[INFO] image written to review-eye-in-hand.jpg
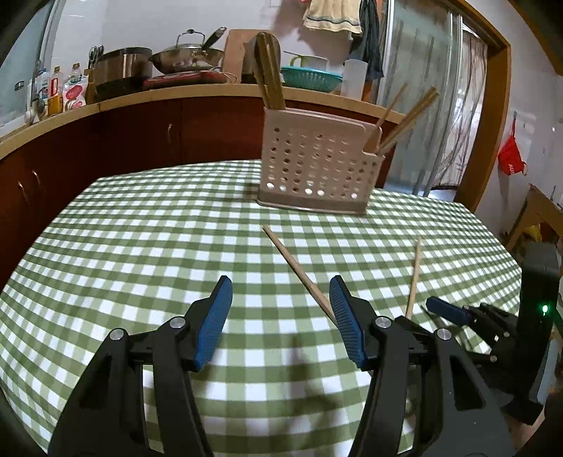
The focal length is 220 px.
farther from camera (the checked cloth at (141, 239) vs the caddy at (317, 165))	The caddy.
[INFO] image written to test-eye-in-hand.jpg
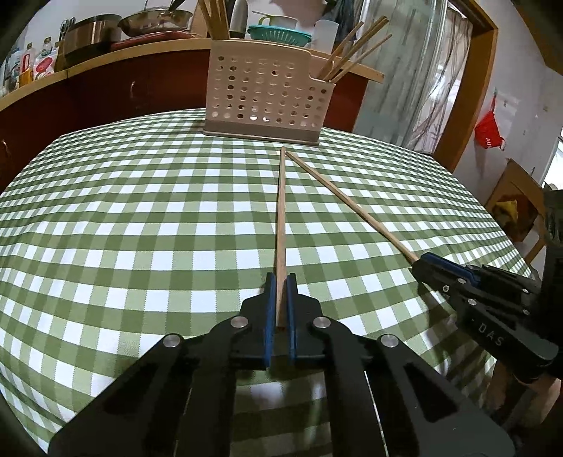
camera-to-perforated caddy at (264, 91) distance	9.9 in.
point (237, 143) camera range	11.0 in.
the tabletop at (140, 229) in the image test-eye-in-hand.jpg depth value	5.4 in.
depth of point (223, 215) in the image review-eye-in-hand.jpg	11.7 in.
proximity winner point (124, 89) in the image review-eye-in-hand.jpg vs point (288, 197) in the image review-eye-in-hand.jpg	Point (288, 197) in the image review-eye-in-hand.jpg.
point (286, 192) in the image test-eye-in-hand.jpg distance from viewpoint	8.1 in.
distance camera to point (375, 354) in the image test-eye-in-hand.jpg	2.5 in.
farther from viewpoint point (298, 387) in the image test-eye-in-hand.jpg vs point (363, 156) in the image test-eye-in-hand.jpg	Point (363, 156) in the image test-eye-in-hand.jpg.
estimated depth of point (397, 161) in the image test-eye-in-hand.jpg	14.6 in.
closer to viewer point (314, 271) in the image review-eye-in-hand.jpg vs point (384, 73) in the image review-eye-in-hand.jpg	Point (314, 271) in the image review-eye-in-hand.jpg.
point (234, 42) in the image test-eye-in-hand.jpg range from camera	7.7 in.
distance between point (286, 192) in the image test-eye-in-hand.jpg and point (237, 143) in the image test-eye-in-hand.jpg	5.0 in.
